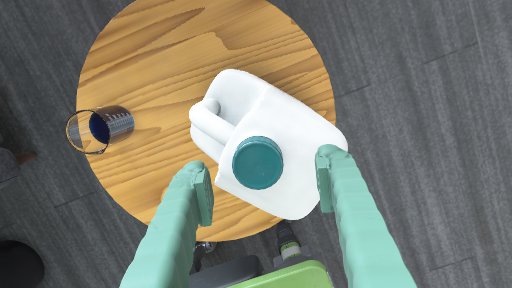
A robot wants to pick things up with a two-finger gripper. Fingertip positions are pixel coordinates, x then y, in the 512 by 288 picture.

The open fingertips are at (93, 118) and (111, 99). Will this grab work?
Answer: Yes

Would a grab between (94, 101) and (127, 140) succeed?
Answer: Yes

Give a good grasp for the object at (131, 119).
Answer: [[107, 103], [117, 149]]

